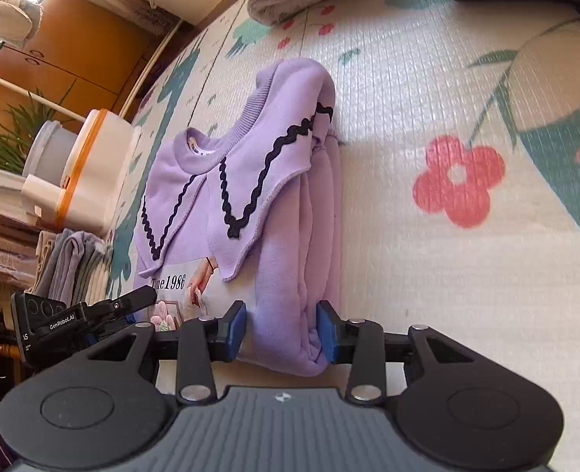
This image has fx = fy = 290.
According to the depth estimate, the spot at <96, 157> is 658 mm from the camera.
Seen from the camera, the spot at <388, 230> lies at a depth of 164 mm.
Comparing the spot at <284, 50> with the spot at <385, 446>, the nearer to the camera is the spot at <385, 446>.
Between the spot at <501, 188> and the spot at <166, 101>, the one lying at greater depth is the spot at <166, 101>.
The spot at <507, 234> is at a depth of 115 mm.
